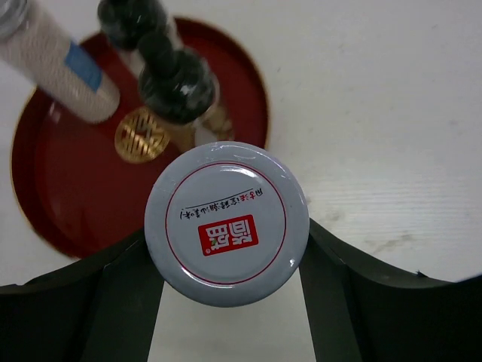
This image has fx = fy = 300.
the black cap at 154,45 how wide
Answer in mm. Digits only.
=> 22
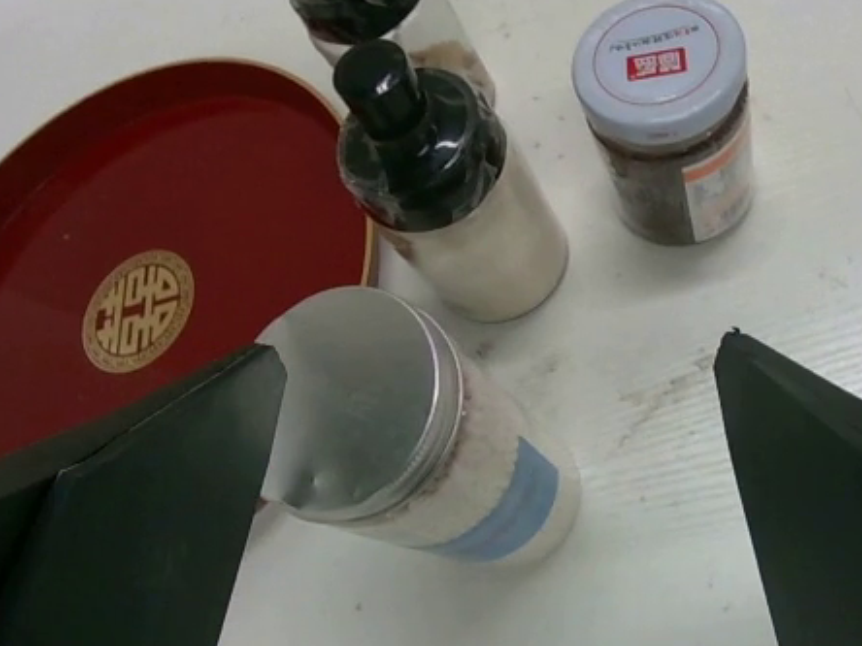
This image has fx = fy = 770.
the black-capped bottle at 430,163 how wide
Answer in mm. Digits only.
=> 56
